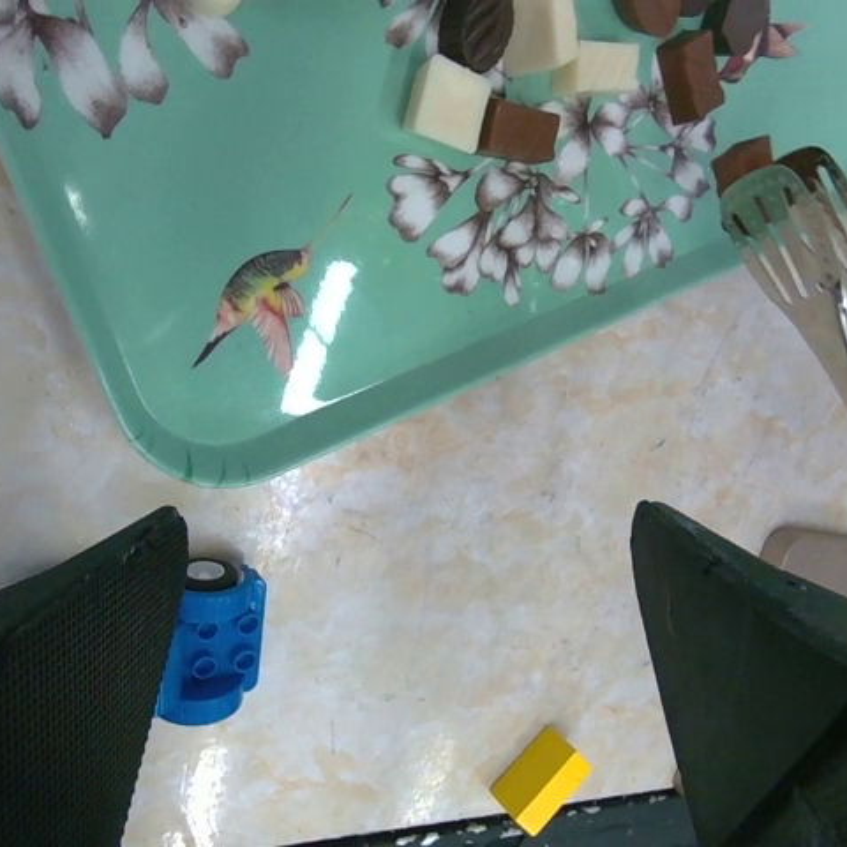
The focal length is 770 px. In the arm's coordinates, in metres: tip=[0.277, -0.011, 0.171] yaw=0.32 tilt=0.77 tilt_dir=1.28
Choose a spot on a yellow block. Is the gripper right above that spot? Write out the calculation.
Yellow block: pixel (544, 775)
Where the gripper would land: (204, 381)
Offset right in the picture ≈ 0.169 m
Offset up in the picture ≈ -0.237 m
Picture right, in the arm's axes = (cos(yaw), sin(yaw)) = (cos(0.32), sin(0.32)) = (0.949, 0.315)
Picture up, in the arm's axes = (-sin(yaw), cos(yaw)) = (-0.315, 0.949)
Move = offset right × picture right + offset up × picture up = 0.169 × (0.949, 0.315) + (-0.237) × (-0.315, 0.949) = (0.235, -0.172) m
Goal = tip + move = (0.277, -0.011) + (0.235, -0.172) = (0.512, -0.183) m
Distance to move = √(0.235² + (-0.172)²) = 0.291 m
Lined up (within 0.02 m)? 0.291 ≥ 0.02, so no
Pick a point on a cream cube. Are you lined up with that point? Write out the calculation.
Cream cube: pixel (445, 101)
Where the gripper would land: (204, 381)
Offset right in the picture ≈ 0.086 m
Offset up in the picture ≈ 0.098 m
Picture right, in the arm's axes = (cos(yaw), sin(yaw)) = (cos(0.32), sin(0.32)) = (0.949, 0.315)
Picture up, in the arm's axes = (-sin(yaw), cos(yaw)) = (-0.315, 0.949)
Move = offset right × picture right + offset up × picture up = 0.086 × (0.949, 0.315) + 0.098 × (-0.315, 0.949) = (0.051, 0.120) m
Goal = tip + move = (0.277, -0.011) + (0.051, 0.120) = (0.328, 0.109) m
Distance to move = √(0.051² + 0.120²) = 0.130 m
Lined up (within 0.02 m)? 0.130 ≥ 0.02, so no
